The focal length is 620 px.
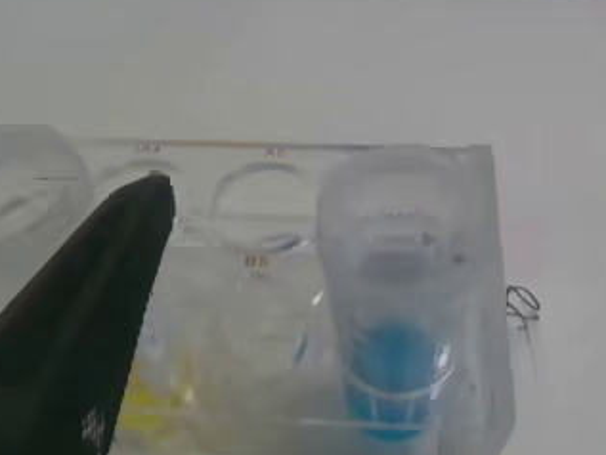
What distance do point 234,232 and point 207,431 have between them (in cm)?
8.0

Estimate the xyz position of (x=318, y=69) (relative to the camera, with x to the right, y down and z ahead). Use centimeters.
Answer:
(0.8, -7.7, 30.5)

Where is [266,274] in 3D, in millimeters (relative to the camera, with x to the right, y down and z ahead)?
(-13, 18, 240)

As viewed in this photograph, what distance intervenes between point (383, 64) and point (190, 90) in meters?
0.10

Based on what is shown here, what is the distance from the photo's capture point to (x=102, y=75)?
0.32 metres

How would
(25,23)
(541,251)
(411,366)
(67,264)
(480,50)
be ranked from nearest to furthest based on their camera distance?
(67,264), (411,366), (541,251), (480,50), (25,23)

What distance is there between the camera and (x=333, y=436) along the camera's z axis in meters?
0.20

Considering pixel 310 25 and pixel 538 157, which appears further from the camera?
pixel 310 25

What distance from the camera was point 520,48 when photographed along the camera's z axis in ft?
0.99

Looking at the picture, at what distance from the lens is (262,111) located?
292 mm

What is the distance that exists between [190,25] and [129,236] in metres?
0.26

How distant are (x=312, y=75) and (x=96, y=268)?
0.741ft

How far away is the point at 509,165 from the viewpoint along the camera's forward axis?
0.858 feet

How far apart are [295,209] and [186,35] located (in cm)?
13.0

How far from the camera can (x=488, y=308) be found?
0.23 m

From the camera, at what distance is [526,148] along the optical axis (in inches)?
10.49

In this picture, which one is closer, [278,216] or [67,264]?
[67,264]

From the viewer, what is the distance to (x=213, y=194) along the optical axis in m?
0.27

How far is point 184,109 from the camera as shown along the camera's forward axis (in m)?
0.30

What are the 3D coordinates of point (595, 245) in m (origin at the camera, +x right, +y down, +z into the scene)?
(0.115, 0.007, 0.236)

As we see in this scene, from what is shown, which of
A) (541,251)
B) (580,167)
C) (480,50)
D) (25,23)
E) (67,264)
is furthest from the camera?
(25,23)

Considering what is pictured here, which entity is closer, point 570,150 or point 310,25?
point 570,150
